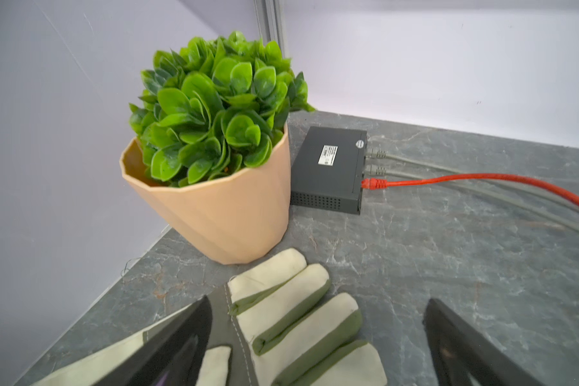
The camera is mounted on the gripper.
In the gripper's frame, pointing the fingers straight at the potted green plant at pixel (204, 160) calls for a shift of 7.3 cm to the left and 3.7 cm up.
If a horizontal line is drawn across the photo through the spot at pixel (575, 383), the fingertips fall above it.
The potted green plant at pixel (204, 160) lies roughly 11.7 cm from the fingertips.
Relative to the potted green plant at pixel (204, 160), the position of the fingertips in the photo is lower.
